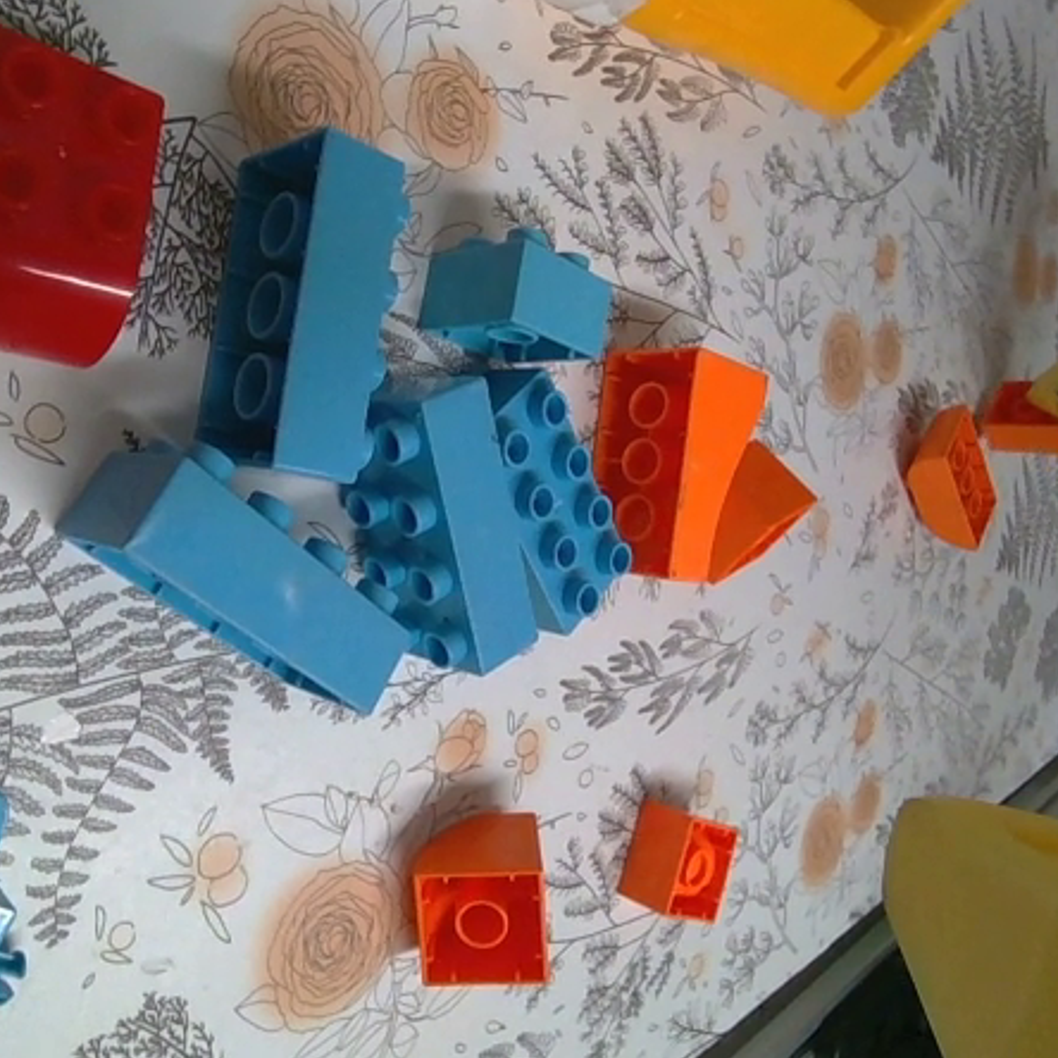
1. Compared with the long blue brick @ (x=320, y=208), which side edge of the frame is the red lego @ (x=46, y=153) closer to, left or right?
Left
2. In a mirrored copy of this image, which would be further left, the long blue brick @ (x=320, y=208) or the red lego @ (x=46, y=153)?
The long blue brick
